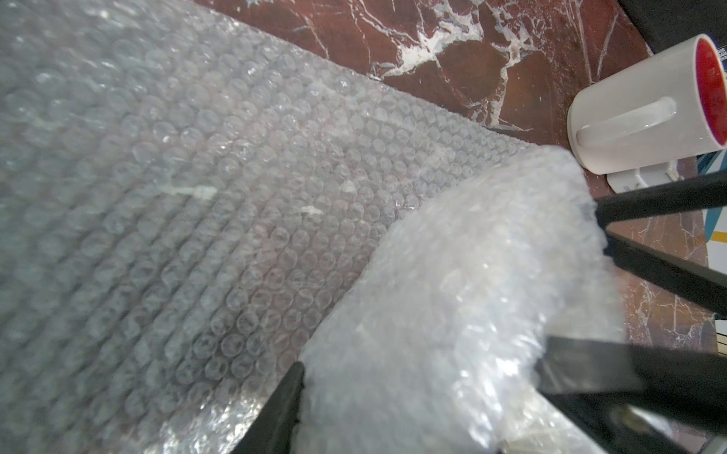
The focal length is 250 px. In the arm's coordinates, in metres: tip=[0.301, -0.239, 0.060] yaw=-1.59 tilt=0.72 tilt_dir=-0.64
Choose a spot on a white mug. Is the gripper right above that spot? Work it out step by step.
White mug: at (647, 117)
Where the gripper would land: (323, 335)
Error right in the picture ≈ 0.221 m
Error up in the picture ≈ 0.130 m
Picture right, in the arm's axes = (cos(yaw), sin(yaw)) = (cos(-1.59), sin(-1.59)) = (-0.019, -1.000)
Picture up, in the arm's axes = (-sin(yaw), cos(yaw)) = (1.000, -0.019)
Move = error right × picture right + error up × picture up = 0.221 × (-0.019, -1.000) + 0.130 × (1.000, -0.019) = (0.126, -0.223) m
New position = tip + move = (0.301, -0.239) + (0.126, -0.223) = (0.427, -0.462) m
Length of the move = √(0.126² + (-0.223)²) = 0.256 m
Lined up (within 0.02 m)? 0.256 ≥ 0.02, so no
